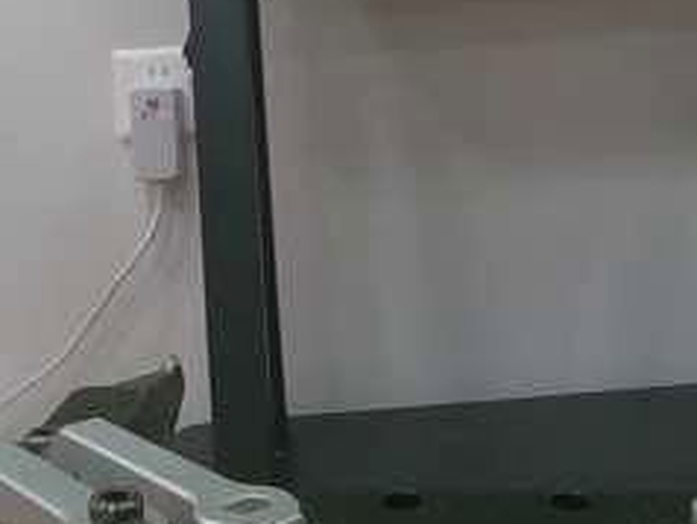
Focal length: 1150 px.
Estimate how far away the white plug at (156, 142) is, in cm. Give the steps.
Actual size ≈ 8.4 cm
Edges: (156, 89), (156, 180)
Apparent size = 180 − 89 = 91 px
Distance from the camera = focal length × actual size ÷ apparent size = 1150 × 8.4 ÷ 91 = 106.2 cm
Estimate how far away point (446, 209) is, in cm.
110.4
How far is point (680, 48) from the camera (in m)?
1.093
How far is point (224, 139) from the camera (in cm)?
79.8
